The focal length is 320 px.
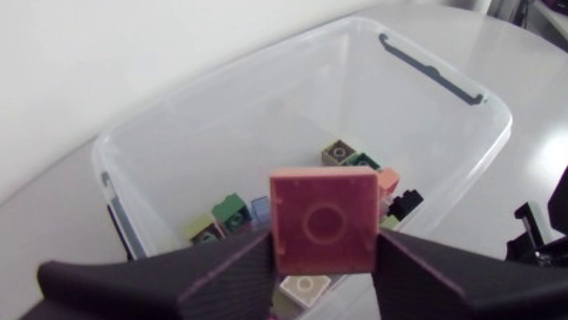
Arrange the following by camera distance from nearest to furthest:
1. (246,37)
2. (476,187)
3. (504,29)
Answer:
1. (476,187)
2. (246,37)
3. (504,29)

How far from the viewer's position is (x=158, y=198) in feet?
0.848

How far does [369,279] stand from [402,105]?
0.218 m

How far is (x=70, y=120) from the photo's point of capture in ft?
1.344

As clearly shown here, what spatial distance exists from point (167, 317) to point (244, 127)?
0.823ft

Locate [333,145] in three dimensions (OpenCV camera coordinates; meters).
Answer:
(0.061, -0.018, 0.396)

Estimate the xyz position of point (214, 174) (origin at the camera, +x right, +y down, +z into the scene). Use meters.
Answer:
(-0.065, 0.013, 0.293)

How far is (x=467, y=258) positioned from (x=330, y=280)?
0.218 metres

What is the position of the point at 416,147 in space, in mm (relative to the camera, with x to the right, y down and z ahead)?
(143, -13, 329)

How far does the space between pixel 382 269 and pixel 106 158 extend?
18.9 cm

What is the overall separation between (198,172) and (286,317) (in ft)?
0.488

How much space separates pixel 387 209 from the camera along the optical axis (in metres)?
0.332

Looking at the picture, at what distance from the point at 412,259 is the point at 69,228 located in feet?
1.412

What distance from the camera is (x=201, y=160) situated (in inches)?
10.77

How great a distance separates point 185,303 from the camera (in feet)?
0.143

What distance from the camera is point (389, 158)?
371mm

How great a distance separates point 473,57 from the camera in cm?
57.2

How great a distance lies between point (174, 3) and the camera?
41.5 centimetres

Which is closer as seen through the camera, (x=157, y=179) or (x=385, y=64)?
(x=157, y=179)

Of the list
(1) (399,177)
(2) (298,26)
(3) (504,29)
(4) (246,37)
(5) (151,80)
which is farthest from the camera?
(3) (504,29)

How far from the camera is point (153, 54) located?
1.473ft

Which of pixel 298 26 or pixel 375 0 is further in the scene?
pixel 375 0

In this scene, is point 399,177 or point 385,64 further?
point 399,177
